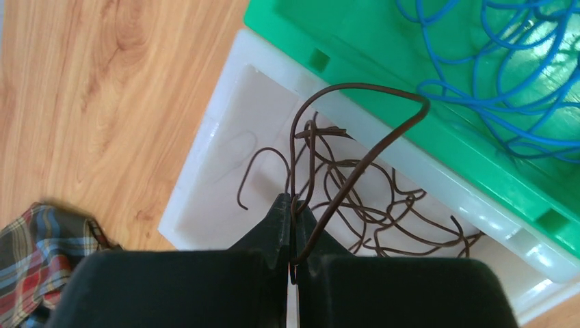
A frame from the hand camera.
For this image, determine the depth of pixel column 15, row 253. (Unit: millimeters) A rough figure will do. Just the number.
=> 336
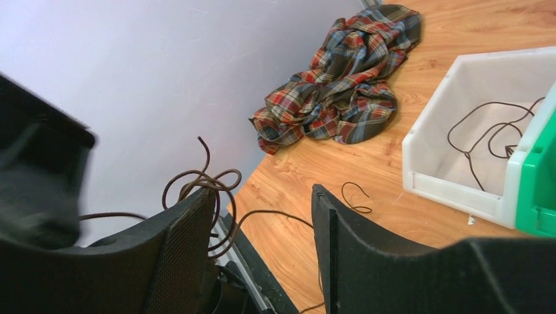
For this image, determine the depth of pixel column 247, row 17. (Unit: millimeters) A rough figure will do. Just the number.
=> 658
